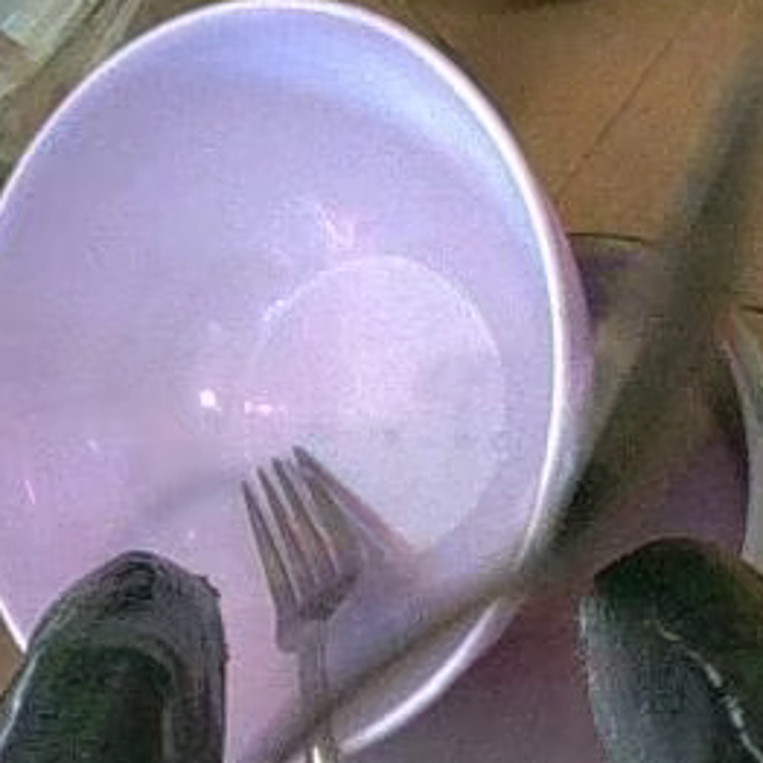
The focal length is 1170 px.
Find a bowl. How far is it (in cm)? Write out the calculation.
Pixel: (272, 237)
Opposite edges: (51, 121), (438, 598)
Apparent span = sqrt((438 - 51)^2 + (598 - 121)^2) = 614 px
Real span ≈ 12.5 cm
Depth = focal length * real span / apparent span = 1170 * 12.5 / 614 = 23.8 cm
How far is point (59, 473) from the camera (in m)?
0.26
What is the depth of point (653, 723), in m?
0.09
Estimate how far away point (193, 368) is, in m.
0.26
